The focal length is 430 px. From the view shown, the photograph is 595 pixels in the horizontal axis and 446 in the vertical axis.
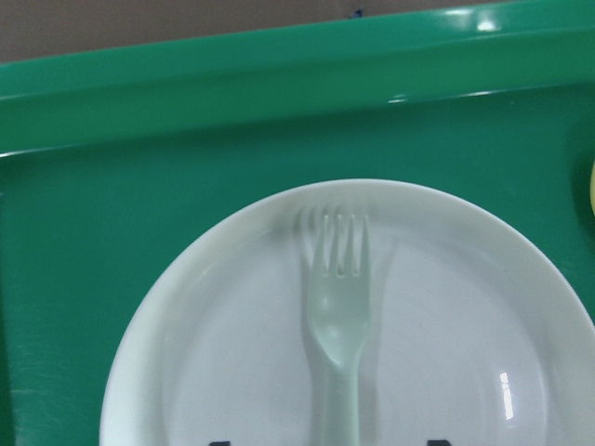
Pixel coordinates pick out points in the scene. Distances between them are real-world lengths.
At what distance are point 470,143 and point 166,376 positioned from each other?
0.514ft

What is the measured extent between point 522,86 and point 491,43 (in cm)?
3.7

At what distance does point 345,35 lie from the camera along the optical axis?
15.4 cm

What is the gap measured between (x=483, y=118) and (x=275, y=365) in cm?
13.5

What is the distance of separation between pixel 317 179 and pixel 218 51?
0.063 m

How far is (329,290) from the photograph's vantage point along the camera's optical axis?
17.1cm

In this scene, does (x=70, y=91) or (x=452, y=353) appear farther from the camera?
(x=452, y=353)

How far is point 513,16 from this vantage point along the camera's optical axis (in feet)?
0.513

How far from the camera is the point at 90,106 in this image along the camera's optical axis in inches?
6.23

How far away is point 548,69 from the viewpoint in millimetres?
177

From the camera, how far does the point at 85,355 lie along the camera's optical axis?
17.4 centimetres

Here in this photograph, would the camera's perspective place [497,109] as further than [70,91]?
Yes

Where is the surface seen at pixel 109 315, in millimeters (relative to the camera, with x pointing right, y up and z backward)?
(-76, -37, -175)

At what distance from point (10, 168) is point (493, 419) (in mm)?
219

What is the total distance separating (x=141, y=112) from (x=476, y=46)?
0.128 meters

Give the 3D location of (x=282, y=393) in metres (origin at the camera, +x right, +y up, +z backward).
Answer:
(-0.006, -0.066, -0.170)

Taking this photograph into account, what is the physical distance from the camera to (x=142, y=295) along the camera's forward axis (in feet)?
0.577

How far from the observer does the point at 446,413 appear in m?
0.170

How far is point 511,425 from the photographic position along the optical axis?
17.0 cm

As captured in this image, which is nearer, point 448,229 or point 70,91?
point 70,91

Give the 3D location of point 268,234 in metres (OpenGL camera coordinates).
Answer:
(-0.012, -0.004, -0.172)
